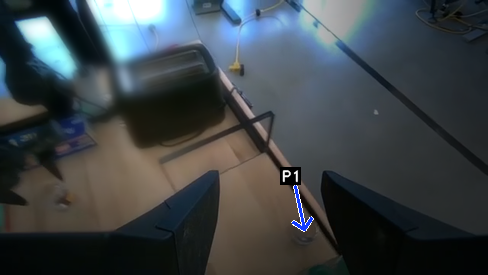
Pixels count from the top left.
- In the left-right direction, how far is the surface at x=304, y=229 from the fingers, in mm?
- From here, 83 millimetres right.
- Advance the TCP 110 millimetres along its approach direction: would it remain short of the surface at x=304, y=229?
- Yes.
